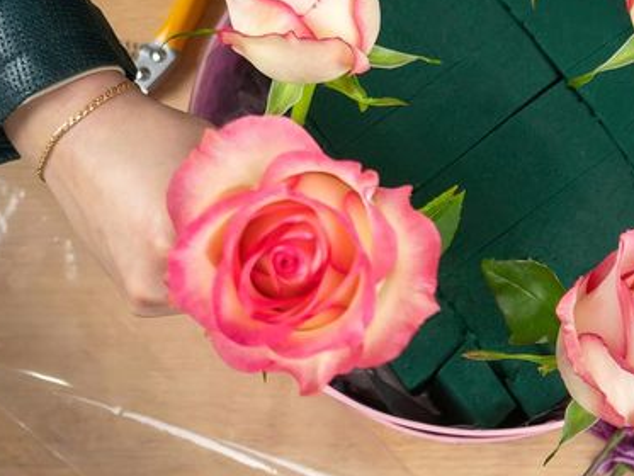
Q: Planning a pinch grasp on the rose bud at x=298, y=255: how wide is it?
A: Around 85 mm across.
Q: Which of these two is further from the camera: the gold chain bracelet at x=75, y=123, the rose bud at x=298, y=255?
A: That would be the gold chain bracelet.
